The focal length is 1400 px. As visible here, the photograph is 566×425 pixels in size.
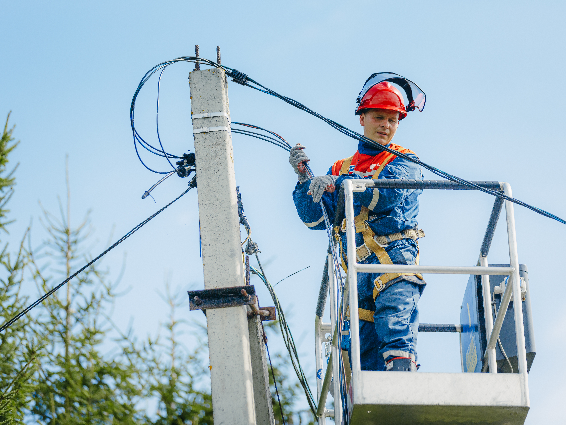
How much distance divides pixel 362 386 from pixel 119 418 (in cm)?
1120

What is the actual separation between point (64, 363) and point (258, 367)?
35.2 feet

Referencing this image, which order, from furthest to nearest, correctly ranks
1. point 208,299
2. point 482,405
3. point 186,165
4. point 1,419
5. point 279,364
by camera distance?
point 279,364
point 1,419
point 186,165
point 208,299
point 482,405

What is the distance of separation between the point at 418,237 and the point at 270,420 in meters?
1.51

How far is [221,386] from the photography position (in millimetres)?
7894

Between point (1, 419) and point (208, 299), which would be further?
point (1, 419)

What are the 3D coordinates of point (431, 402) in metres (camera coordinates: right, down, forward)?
(0.73, 0.93, 6.87)

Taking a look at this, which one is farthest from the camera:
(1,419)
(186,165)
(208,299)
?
(1,419)

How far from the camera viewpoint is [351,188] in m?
7.78

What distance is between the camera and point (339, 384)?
823cm

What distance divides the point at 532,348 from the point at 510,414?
4.52 ft

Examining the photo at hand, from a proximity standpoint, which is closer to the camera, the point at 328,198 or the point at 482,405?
the point at 482,405

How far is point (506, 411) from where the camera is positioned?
704 cm

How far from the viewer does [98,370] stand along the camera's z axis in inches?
740

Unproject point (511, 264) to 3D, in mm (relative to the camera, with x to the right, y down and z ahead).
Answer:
(1224, 276, 7481)

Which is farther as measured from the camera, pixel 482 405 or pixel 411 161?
pixel 411 161

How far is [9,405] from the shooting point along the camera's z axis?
51.3ft

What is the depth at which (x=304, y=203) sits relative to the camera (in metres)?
9.71

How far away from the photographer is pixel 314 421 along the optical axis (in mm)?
19700

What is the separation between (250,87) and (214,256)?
5.75ft

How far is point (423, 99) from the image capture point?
10326 millimetres

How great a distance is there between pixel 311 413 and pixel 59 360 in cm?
361

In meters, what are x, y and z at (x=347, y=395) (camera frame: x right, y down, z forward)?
(0.36, 1.03, 7.86)
